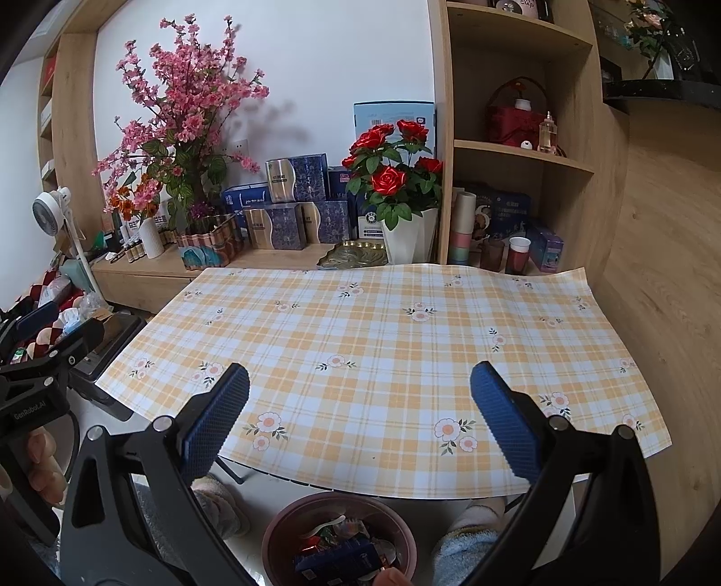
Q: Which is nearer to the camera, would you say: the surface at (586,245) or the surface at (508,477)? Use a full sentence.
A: The surface at (586,245) and the surface at (508,477) differ in depth, and the closer of them is the surface at (508,477).
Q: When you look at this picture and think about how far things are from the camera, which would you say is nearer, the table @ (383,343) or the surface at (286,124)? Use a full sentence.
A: From the camera's viewpoint, the closer of the table @ (383,343) and the surface at (286,124) is the table @ (383,343).
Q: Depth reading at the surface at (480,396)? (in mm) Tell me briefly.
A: The depth of the surface at (480,396) is 101 millimetres.
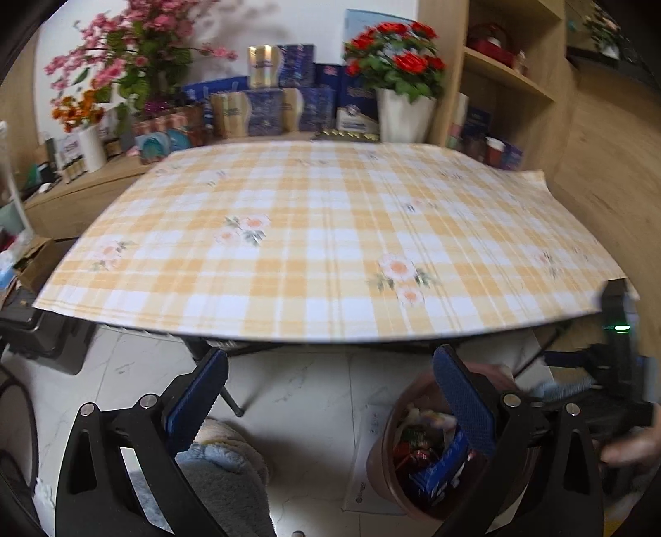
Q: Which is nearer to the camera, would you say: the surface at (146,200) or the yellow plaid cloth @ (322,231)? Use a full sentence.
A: The surface at (146,200) and the yellow plaid cloth @ (322,231) differ in depth, and the closer of them is the yellow plaid cloth @ (322,231).
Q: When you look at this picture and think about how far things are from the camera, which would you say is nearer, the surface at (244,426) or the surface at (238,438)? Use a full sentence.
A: From the camera's viewpoint, the closer of the surface at (244,426) and the surface at (238,438) is the surface at (238,438).
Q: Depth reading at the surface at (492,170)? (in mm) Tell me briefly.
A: The depth of the surface at (492,170) is 615 millimetres.
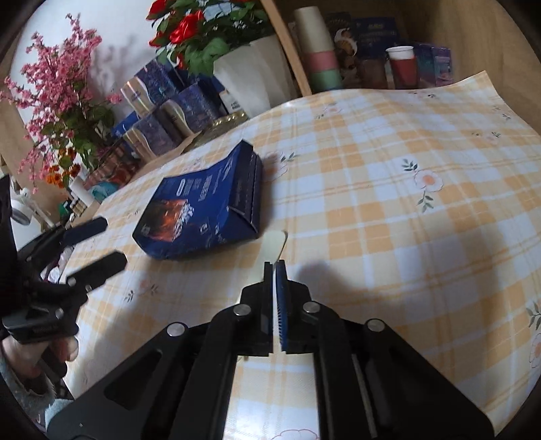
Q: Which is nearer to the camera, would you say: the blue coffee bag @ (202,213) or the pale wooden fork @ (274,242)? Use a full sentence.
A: The blue coffee bag @ (202,213) and the pale wooden fork @ (274,242) differ in depth, and the closer of them is the pale wooden fork.
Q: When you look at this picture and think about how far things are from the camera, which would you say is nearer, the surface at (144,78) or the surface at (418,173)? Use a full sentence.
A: From the camera's viewpoint, the closer of the surface at (144,78) and the surface at (418,173) is the surface at (418,173).
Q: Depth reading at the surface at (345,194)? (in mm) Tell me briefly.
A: The depth of the surface at (345,194) is 182 millimetres.
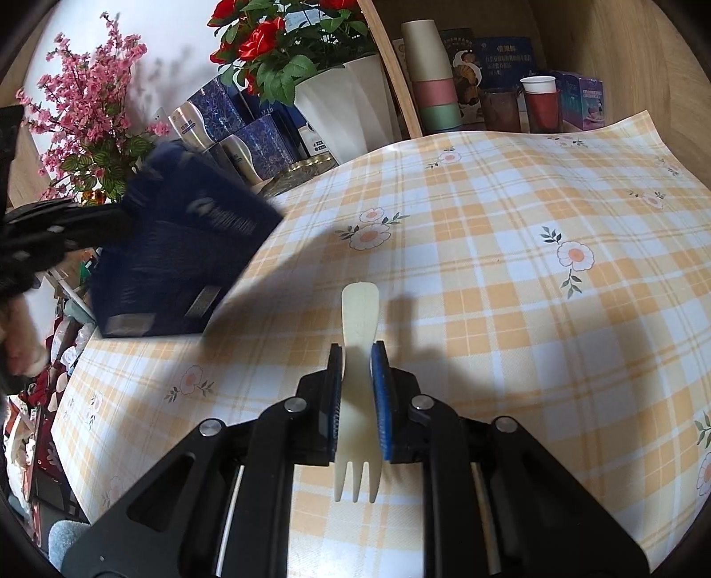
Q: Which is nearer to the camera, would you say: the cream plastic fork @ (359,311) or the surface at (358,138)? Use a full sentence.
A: The cream plastic fork @ (359,311) and the surface at (358,138) differ in depth, and the closer of them is the cream plastic fork @ (359,311).
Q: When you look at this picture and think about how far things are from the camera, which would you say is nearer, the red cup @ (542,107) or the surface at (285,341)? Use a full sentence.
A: From the camera's viewpoint, the closer of the red cup @ (542,107) and the surface at (285,341) is the surface at (285,341).
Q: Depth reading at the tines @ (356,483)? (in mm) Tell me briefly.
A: The depth of the tines @ (356,483) is 97 millimetres.
